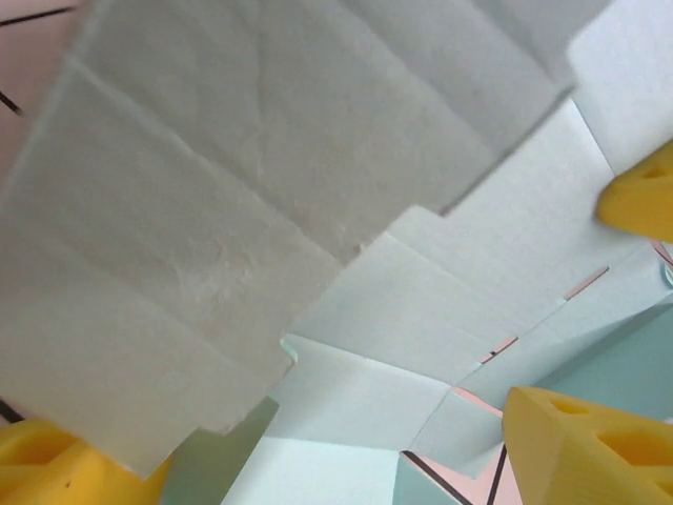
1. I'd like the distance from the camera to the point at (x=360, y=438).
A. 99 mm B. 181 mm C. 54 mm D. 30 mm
B. 181 mm
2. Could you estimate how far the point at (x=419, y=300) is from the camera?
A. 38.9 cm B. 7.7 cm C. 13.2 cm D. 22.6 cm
C. 13.2 cm
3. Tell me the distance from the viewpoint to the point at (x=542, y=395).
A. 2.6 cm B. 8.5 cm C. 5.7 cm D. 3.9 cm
B. 8.5 cm
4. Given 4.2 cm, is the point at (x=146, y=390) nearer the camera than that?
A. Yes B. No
B. No
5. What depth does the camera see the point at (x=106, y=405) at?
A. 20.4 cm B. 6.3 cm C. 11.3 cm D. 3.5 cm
B. 6.3 cm
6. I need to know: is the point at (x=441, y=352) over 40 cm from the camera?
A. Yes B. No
B. No
